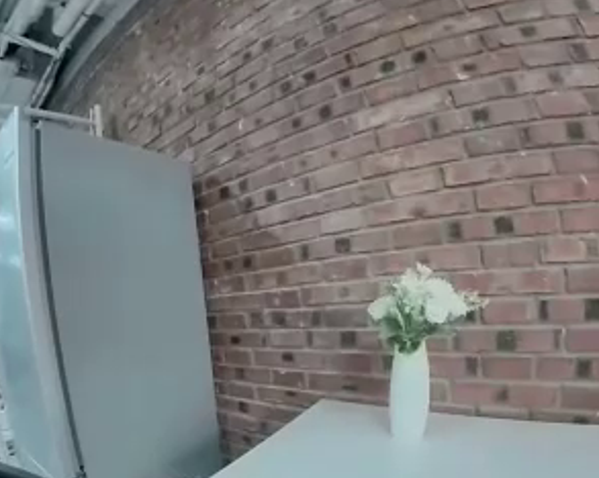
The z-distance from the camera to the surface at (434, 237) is 735 mm.
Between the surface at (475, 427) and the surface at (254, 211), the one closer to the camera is the surface at (475, 427).
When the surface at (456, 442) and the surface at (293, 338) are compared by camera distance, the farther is the surface at (293, 338).
